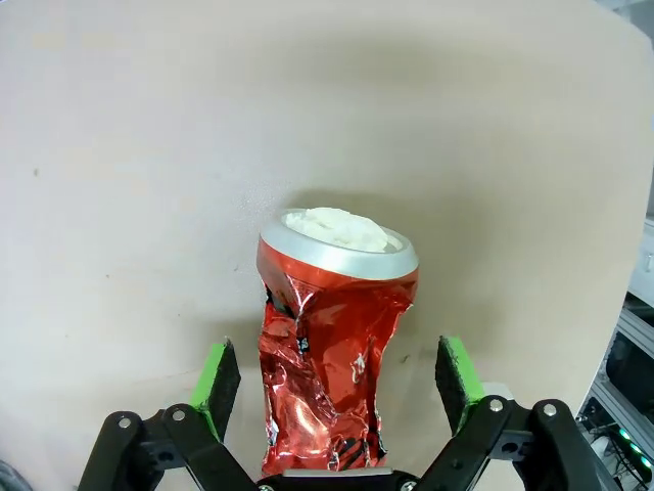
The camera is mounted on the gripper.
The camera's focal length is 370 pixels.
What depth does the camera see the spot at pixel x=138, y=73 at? 12.1 cm.
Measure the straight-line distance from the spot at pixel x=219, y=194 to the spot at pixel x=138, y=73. 6.1 cm.
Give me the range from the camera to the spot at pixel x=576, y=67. 11.9 cm.
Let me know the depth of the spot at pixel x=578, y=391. 17.2 cm.
